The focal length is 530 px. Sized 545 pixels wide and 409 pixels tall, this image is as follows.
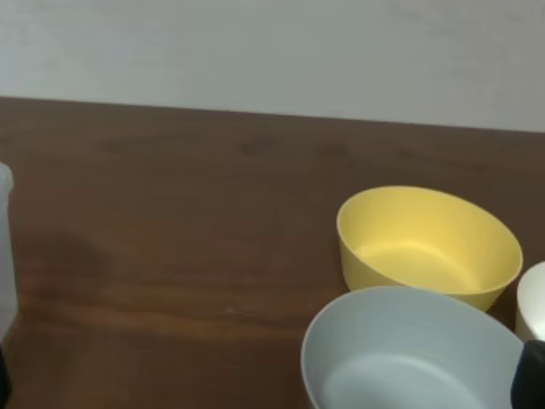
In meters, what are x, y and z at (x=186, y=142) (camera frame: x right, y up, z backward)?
(-0.088, 0.064, -0.540)

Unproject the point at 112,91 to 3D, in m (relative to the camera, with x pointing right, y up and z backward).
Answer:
(-0.180, 0.127, -0.587)

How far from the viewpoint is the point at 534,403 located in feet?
0.301

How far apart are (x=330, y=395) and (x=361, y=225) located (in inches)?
5.72

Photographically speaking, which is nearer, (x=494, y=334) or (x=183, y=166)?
(x=494, y=334)

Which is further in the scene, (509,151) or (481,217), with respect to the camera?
(509,151)

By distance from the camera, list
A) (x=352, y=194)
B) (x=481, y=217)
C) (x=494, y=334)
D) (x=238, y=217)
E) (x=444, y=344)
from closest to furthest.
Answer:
(x=494, y=334) < (x=444, y=344) < (x=481, y=217) < (x=238, y=217) < (x=352, y=194)

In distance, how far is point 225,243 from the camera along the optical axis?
1.334 feet

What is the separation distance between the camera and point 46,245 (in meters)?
0.385

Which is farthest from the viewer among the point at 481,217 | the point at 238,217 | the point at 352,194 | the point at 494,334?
the point at 352,194

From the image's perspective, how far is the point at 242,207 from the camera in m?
0.450

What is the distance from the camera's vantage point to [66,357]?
0.305m

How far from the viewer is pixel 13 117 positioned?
0.552 metres

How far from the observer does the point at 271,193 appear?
0.472 m

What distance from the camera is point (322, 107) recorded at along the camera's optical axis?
61.2 cm

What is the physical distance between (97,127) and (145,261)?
0.754 ft

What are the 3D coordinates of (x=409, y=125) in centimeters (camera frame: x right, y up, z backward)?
(15.9, 9.2, -62.4)

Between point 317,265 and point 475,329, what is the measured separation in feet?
0.420

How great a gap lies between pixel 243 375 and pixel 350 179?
0.247 m

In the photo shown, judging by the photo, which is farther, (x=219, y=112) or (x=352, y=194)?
(x=219, y=112)

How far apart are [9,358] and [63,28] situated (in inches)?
14.75

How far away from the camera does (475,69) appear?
0.595 meters

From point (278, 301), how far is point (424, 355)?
0.098m
